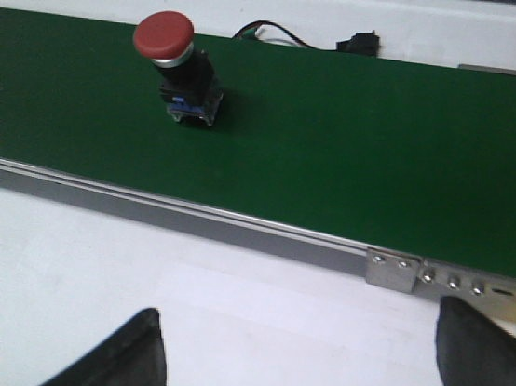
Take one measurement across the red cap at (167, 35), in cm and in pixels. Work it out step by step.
Real size: about 3.6 cm
Opposite edges: (133, 35), (193, 35)
Apparent size = 193 - 133 = 60 px
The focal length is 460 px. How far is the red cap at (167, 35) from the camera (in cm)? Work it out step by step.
Depth = focal length * real size / apparent size = 460 * 3.6 / 60 = 27.6 cm
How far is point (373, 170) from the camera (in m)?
0.306
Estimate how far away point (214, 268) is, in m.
0.367
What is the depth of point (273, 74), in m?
0.352
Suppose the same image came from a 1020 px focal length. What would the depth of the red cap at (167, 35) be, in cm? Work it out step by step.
Depth = focal length * real size / apparent size = 1020 * 3.6 / 60 = 61.2 cm
